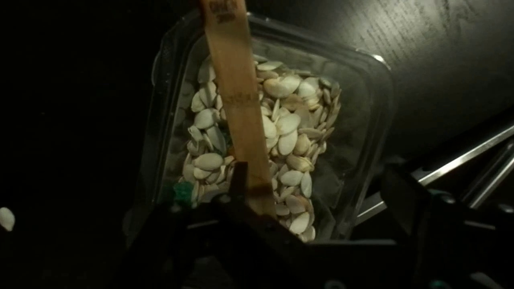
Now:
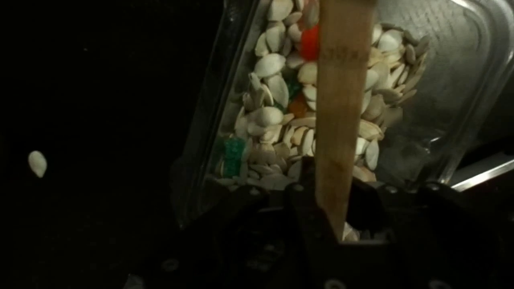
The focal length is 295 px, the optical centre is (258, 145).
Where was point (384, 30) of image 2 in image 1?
[303, 78]
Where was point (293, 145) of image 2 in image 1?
hidden
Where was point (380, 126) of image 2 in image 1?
[310, 159]
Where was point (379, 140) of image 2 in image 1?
[310, 171]
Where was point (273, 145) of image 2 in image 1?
[217, 184]
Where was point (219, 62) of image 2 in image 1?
[155, 127]
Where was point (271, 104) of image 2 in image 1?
[212, 150]
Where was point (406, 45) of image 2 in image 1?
[323, 90]
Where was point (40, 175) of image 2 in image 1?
[9, 229]
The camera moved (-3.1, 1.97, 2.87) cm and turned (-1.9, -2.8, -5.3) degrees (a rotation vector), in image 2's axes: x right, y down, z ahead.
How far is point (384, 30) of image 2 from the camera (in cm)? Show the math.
Same point in image 1: (303, 78)
Lens distortion: small
Without the rotation = (303, 78) rotated by (1.9, 2.8, 5.3) degrees = (325, 72)
Shift in x = 325 − 384 = -59 px
Pixels from centre = 325 − 258 = 67 px
Depth = (focal length × move right − pixels from centre × move ahead) / shift = (295 × (-3.1) − 67 × 2.87) / (-59) = (-914.5 − 192.29) / (-59) = -1106.79 / (-59) = 18.8 cm
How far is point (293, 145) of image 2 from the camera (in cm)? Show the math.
Same point in image 1: hidden, so can't triangulate
Estimated depth ≈ 19.8 cm
